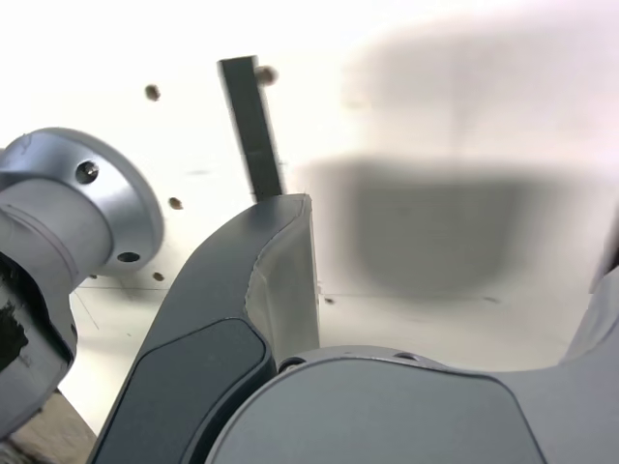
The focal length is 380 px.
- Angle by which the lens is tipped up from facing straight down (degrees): 35 degrees
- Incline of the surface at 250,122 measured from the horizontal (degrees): 1 degree
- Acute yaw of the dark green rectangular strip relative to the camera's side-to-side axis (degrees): 80 degrees
